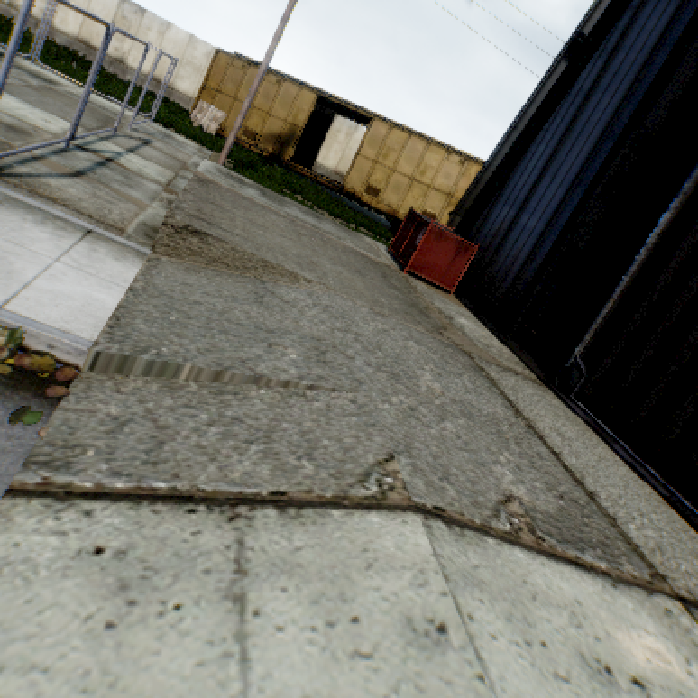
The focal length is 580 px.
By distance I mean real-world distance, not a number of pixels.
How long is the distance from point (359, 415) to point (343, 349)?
1.27 metres

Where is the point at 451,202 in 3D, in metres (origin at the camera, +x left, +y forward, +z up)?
(-4.21, 23.12, 6.04)

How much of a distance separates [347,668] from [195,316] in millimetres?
3669

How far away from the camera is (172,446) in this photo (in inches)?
148

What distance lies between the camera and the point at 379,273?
34.6ft

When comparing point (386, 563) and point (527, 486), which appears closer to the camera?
point (386, 563)

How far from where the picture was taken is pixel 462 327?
9.73 metres

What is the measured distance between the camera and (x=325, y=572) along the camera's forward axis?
303cm

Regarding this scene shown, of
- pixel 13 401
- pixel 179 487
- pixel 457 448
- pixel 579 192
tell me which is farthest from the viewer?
pixel 579 192

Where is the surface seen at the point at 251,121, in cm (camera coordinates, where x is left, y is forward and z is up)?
(422, 2430, 997)

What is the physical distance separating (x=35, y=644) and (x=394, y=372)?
3.89 m

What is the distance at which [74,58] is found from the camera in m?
26.5

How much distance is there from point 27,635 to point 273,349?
123 inches

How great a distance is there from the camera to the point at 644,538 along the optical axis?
5.11 meters

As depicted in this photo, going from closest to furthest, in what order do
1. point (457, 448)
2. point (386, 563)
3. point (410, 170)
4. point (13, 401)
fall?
point (386, 563)
point (13, 401)
point (457, 448)
point (410, 170)

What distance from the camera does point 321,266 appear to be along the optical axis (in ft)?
28.3

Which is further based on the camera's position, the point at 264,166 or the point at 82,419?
the point at 264,166

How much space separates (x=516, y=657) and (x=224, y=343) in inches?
129

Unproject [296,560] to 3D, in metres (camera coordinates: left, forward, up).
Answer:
(0.27, 3.07, -1.06)

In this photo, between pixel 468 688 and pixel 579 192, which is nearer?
pixel 468 688

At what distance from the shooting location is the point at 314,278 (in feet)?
25.2

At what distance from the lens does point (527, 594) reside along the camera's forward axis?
3405 mm

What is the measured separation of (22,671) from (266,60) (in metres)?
17.0
